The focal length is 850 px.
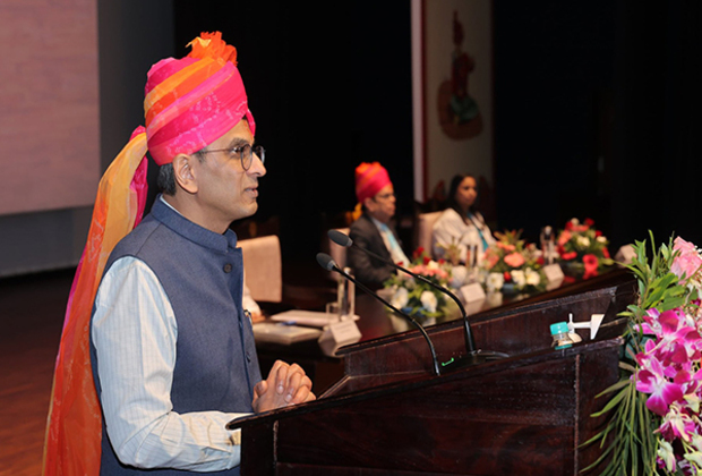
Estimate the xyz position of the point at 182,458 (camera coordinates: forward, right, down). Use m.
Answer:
(1.23, -0.24, 0.32)

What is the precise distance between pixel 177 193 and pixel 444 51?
24.5 feet

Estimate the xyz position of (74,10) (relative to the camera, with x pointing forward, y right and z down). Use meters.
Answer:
(7.49, -2.44, -2.00)

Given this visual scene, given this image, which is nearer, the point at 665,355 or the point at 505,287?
the point at 665,355

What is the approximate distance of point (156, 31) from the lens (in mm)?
8703

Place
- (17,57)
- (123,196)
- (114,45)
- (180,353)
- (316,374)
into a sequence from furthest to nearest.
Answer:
(114,45), (17,57), (316,374), (123,196), (180,353)

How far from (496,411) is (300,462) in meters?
0.25

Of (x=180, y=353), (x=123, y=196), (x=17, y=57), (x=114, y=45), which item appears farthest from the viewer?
(x=114, y=45)

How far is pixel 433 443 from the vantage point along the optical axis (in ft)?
3.29

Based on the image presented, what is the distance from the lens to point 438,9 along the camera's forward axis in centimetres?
845

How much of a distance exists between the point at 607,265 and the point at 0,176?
491 centimetres

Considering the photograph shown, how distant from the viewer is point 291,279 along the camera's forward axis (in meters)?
8.77

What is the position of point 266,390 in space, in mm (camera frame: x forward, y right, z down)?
(1331, -132, 239)

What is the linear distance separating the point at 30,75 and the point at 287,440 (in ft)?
22.5

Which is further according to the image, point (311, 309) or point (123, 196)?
point (311, 309)

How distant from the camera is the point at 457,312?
138 inches

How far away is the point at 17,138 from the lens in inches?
281

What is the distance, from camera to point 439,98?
859cm

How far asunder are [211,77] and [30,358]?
166 inches

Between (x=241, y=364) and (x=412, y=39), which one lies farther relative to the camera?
(x=412, y=39)

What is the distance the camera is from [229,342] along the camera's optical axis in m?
1.39

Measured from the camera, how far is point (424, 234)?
19.6ft

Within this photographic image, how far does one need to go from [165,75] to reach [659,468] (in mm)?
956
